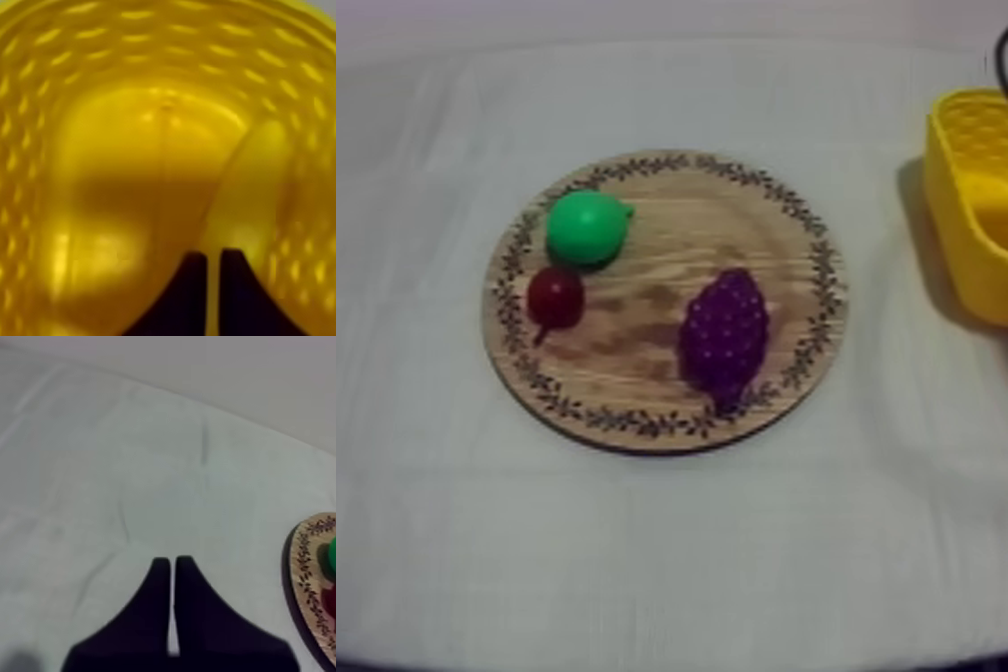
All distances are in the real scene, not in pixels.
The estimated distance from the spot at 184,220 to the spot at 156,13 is 11.9 cm.
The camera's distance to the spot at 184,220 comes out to 27.3 cm.
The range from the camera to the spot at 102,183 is 27.5 cm.
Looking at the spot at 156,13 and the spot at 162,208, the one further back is the spot at 162,208.
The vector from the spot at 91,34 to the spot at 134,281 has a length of 13.8 cm.
